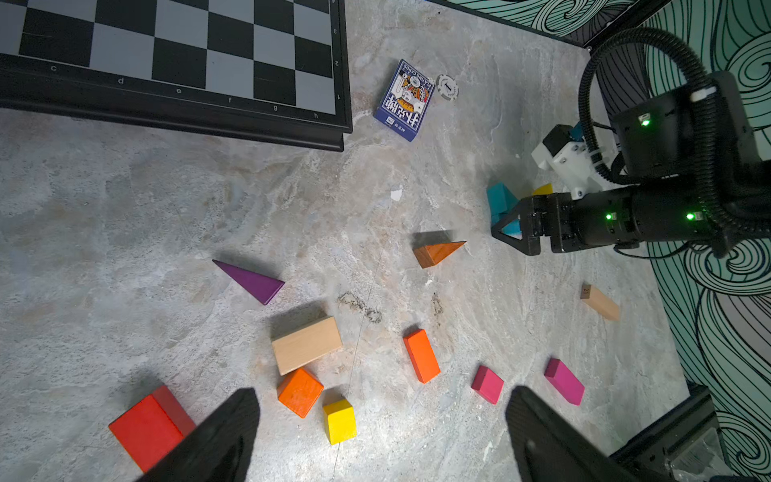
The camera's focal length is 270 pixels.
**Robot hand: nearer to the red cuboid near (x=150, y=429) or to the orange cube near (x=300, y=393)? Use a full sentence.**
Comparing distances from the fingertips to the red cuboid near (x=150, y=429) and to the orange cube near (x=300, y=393), the shorter one belongs to the orange cube.

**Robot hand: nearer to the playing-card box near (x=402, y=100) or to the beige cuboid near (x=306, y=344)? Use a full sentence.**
Comparing distances from the fingertips to the playing-card box near (x=402, y=100) and to the beige cuboid near (x=306, y=344), the shorter one belongs to the beige cuboid.

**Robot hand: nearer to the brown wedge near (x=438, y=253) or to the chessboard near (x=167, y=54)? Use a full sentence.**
Comparing distances from the fingertips to the brown wedge near (x=438, y=253) and to the chessboard near (x=167, y=54), the shorter one belongs to the brown wedge.

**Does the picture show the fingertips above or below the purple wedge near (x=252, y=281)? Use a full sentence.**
The fingertips appear below the purple wedge near (x=252, y=281) in the picture.

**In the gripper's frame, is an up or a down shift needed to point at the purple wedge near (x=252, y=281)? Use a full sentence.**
To aim directly at the purple wedge near (x=252, y=281), the end effector must shift, in its own frame, down.

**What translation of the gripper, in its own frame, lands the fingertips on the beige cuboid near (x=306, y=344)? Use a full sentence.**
In the gripper's frame, the offset from the fingertips to the beige cuboid near (x=306, y=344) is 6.6 centimeters to the left, 9.7 centimeters down and 11.9 centimeters forward.

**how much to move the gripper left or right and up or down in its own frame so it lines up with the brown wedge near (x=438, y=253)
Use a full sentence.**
The alignment correction needed for the brown wedge near (x=438, y=253) in the tool frame is 6.8 centimeters to the right and 6.2 centimeters down.

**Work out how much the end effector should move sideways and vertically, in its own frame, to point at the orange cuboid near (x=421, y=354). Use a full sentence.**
To line the gripper up with the orange cuboid near (x=421, y=354) in its own frame, it should move 4.6 centimeters to the right and 15.1 centimeters down.

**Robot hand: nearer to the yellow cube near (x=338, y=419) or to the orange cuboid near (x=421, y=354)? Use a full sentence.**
Comparing distances from the fingertips to the yellow cube near (x=338, y=419) and to the orange cuboid near (x=421, y=354), the shorter one belongs to the yellow cube.

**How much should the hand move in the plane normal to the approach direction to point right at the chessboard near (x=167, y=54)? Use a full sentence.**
To center the chessboard near (x=167, y=54) on the tool axis, the gripper moves 18.6 centimeters to the left and 12.1 centimeters up.

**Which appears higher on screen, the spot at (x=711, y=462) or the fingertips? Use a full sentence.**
In the image, the fingertips appear higher than the spot at (x=711, y=462).

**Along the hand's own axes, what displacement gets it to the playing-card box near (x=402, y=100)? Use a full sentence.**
Measured from the fingertips in the end effector's frame, the playing-card box near (x=402, y=100) lies 2.9 centimeters to the right, 8.7 centimeters up and 32.9 centimeters forward.

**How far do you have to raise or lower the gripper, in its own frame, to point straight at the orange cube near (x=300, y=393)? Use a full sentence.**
The up/down move of the end effector in its own frame that lines it up with the orange cube near (x=300, y=393) is 12.6 centimeters down.

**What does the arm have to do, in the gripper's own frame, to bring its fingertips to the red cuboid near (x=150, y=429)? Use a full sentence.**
The fingertips will meet the red cuboid near (x=150, y=429) after a gripper-frame move of 16.6 centimeters to the left, 11.1 centimeters down and 5.5 centimeters forward.

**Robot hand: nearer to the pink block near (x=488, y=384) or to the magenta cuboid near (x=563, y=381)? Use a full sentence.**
Comparing distances from the fingertips to the pink block near (x=488, y=384) and to the magenta cuboid near (x=563, y=381), the shorter one belongs to the pink block.

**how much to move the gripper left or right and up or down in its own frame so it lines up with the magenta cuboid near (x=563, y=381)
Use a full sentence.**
The in-plane displacement from the gripper axis to the magenta cuboid near (x=563, y=381) amounts to 25.7 centimeters to the right and 24.1 centimeters down.

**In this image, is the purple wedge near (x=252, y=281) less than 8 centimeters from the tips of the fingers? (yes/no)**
no

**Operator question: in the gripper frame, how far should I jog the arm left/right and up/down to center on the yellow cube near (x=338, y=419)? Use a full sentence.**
Aligning the claw with the yellow cube near (x=338, y=419) in the gripper's frame takes 3.8 centimeters to the left and 15.7 centimeters down.

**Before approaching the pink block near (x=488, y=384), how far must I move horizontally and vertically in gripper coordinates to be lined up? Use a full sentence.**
To center the pink block near (x=488, y=384) on the tool axis, the gripper moves 13.2 centimeters to the right and 20.3 centimeters down.

